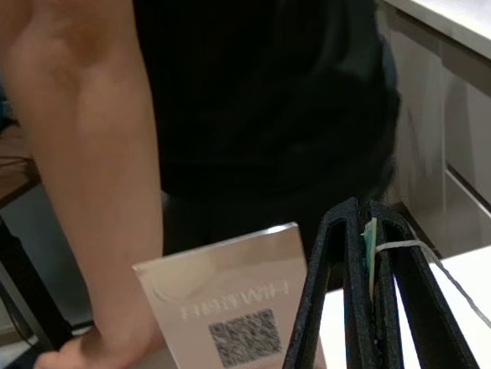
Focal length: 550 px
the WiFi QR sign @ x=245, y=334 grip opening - 4.3 cm
